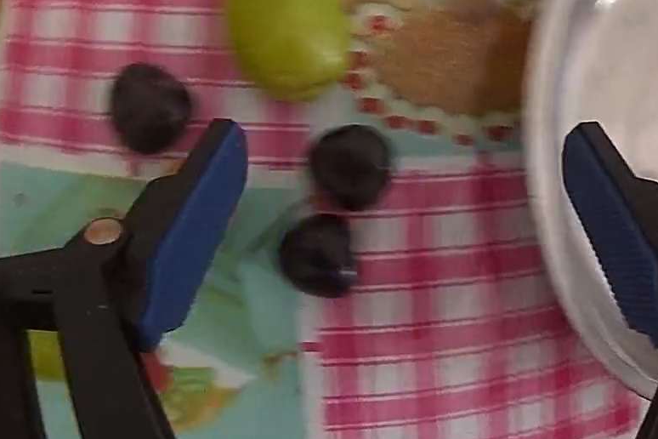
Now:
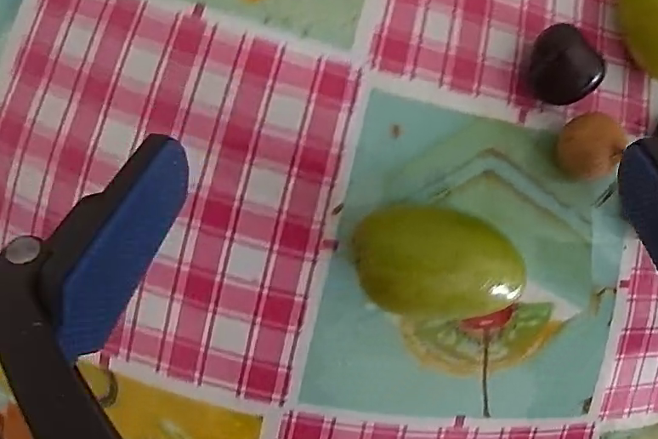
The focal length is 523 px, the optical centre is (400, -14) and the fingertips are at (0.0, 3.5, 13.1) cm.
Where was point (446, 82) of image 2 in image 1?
[58, 145]
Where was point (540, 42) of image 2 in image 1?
[118, 88]
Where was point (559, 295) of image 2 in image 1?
[219, 359]
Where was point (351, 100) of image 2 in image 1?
out of view
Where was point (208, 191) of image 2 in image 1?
out of view
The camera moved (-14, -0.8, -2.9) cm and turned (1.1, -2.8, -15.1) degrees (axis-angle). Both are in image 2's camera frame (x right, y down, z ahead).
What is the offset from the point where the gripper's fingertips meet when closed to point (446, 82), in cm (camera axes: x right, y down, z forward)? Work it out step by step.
In image 1: (58, 145)
Lens distortion: too large to triangulate
Depth by eye ~ 18.2 cm
Right of the camera = (x - centre x) * depth / focal length = (446 - 400) * 18.2 / 523 = 1.6 cm
Down from the camera = (y - centre y) * depth / focal length = (82 - (-14)) * 18.2 / 523 = 3.3 cm
From the fingertips = (right, down, depth) - fingertips = (1.6, 3.3, 18.2) - (0.0, 3.5, 13.1) = (1.6, -0.2, 5.1) cm
Between the fingers? no
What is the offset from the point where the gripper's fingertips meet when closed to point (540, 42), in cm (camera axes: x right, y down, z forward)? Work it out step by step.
In image 1: (118, 88)
Lens distortion: too large to triangulate
Depth by eye ~ 17.9 cm
Right of the camera = (x - centre x) * depth / focal length = (540 - 400) * 17.9 / 523 = 4.8 cm
Down from the camera = (y - centre y) * depth / focal length = (42 - (-14)) * 17.9 / 523 = 1.9 cm
From the fingertips = (right, down, depth) - fingertips = (4.8, 1.9, 17.9) - (0.0, 3.5, 13.1) = (4.8, -1.6, 4.8) cm
Between the fingers? no
